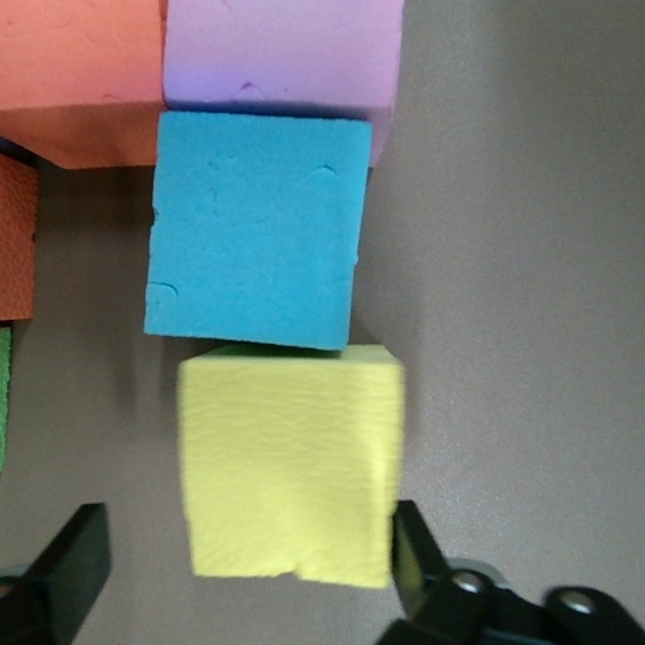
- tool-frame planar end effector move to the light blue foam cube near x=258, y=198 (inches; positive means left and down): [-0.2, -3.8]
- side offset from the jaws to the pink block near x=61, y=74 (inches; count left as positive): 2.0
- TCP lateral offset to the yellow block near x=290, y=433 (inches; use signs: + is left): -0.5
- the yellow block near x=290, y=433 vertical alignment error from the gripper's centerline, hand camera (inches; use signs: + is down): -1.3
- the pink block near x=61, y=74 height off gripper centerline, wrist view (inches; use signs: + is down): -5.2
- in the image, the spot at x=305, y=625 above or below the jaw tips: below
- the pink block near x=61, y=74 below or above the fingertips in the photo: above
